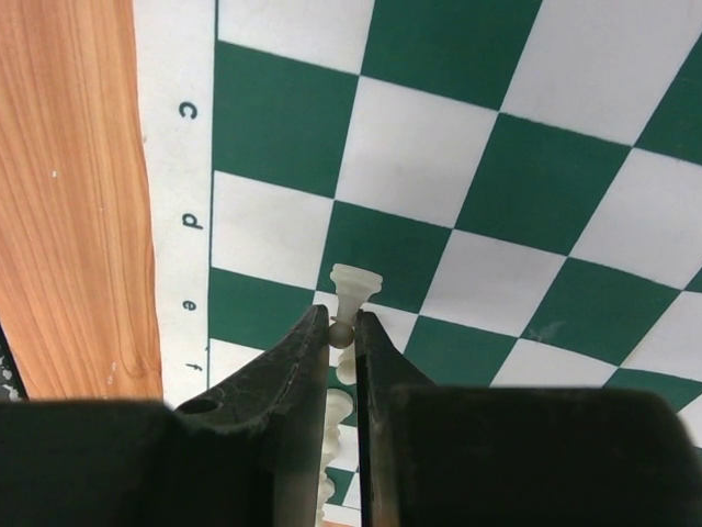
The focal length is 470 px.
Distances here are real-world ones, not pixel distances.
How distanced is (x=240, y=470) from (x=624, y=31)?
0.120 metres

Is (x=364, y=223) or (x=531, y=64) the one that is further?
(x=364, y=223)

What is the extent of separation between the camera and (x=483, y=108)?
4.72 inches

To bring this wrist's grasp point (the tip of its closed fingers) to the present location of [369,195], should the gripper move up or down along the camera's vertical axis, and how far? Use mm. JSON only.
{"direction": "up", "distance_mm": 37}

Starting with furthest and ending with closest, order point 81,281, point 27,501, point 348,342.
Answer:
point 81,281 > point 348,342 > point 27,501

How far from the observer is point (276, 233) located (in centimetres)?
15.1

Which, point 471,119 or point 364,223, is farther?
point 364,223

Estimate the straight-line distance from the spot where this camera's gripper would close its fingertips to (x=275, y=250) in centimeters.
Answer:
3.1

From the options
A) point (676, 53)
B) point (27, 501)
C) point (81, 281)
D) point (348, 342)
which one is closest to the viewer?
point (27, 501)

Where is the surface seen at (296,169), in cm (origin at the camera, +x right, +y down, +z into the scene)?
(-1.6, -2.7, 13.7)

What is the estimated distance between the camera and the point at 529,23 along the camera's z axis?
0.107 m

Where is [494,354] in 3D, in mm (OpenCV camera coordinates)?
(53, 33, 173)

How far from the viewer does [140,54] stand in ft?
0.400

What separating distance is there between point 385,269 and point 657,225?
0.267 ft

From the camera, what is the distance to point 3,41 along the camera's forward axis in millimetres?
125

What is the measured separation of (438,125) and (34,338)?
0.188 metres

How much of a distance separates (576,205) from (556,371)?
7.1 centimetres

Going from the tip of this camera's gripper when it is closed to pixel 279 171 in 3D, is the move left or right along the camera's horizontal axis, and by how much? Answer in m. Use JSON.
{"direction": "left", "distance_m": 0.018}

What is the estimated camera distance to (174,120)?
132 mm

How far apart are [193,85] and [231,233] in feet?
0.155

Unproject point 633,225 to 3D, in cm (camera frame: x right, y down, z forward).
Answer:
(8.2, -1.1, 13.5)

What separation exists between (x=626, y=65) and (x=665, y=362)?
0.110 m

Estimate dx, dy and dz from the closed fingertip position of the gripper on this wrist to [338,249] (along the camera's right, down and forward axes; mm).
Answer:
(-1, -22, 3)

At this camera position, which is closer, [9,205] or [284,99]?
[284,99]

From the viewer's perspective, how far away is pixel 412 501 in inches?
1.17

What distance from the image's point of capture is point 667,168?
0.123 metres

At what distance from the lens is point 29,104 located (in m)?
0.136
